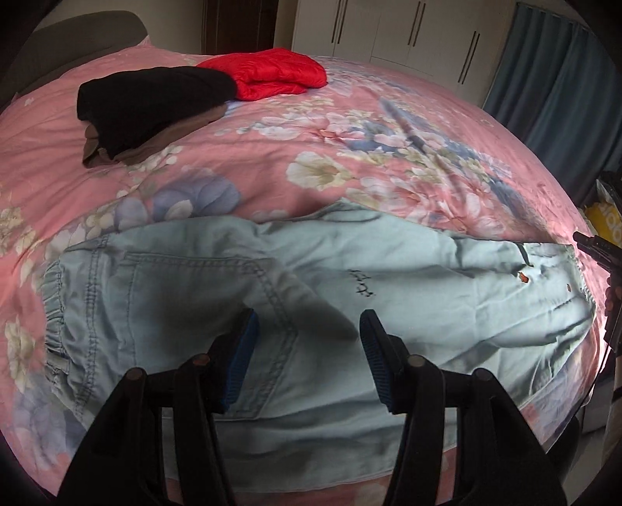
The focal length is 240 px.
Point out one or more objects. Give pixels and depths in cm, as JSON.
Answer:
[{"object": "pants", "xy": [311, 288], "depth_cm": 14.9}]

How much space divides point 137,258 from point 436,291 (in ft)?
0.727

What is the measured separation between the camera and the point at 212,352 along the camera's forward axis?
0.083 m

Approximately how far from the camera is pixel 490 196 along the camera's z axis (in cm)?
30.3

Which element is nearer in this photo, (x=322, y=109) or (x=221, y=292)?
(x=221, y=292)

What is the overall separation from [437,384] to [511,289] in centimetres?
21.1

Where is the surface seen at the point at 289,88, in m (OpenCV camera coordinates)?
(-0.047, -0.348, 0.412)

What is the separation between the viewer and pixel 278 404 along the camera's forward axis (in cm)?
10.7

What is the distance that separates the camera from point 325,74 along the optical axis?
420mm

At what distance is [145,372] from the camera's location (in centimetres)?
6.4

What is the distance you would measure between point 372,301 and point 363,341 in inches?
1.89

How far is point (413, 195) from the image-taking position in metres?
0.259

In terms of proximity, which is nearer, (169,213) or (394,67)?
(169,213)

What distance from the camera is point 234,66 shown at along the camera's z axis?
1.052ft

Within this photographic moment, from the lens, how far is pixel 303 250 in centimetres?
17.1

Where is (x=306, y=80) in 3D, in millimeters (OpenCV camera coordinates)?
(-10, -368, 409)

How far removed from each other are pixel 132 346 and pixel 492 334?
0.893 ft

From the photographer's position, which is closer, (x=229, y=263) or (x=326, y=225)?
(x=229, y=263)
